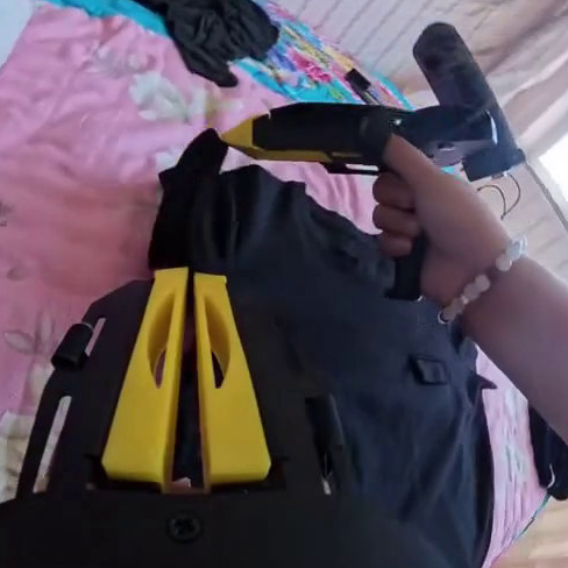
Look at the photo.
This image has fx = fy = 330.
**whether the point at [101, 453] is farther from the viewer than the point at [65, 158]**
Nope.

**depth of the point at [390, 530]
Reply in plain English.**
Close to 5.2 cm.

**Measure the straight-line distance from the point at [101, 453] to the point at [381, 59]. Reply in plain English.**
About 220.6 cm.

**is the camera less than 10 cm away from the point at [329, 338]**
Nope.

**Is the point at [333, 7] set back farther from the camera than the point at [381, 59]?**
Nope.

